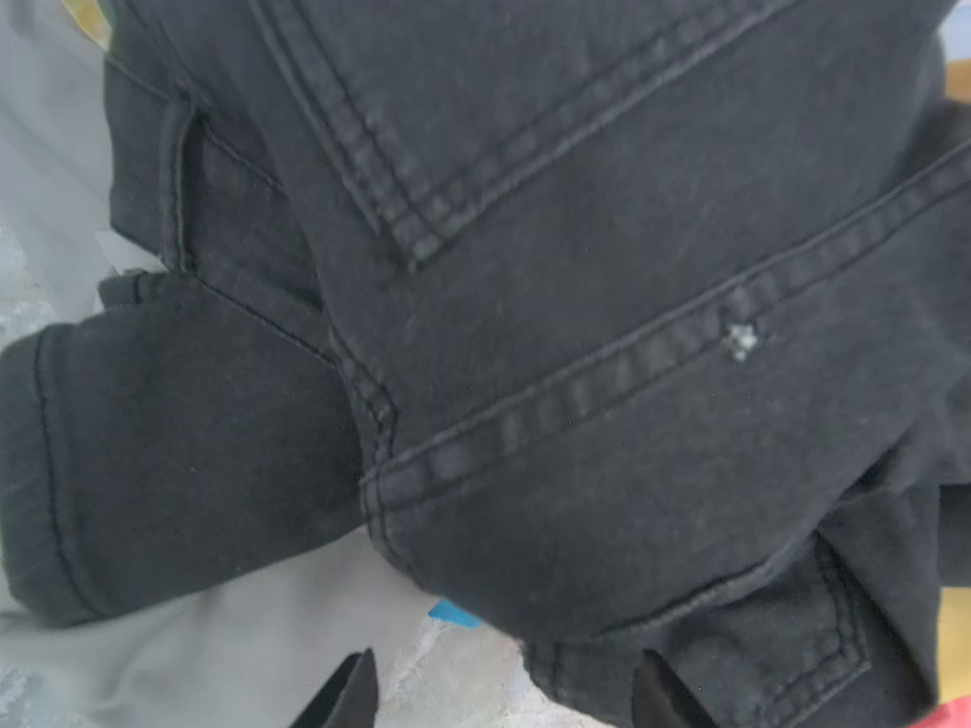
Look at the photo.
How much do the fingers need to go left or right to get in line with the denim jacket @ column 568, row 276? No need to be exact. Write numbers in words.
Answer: Right fourteen millimetres
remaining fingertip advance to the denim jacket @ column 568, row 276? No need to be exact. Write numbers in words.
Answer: Thirty-two millimetres
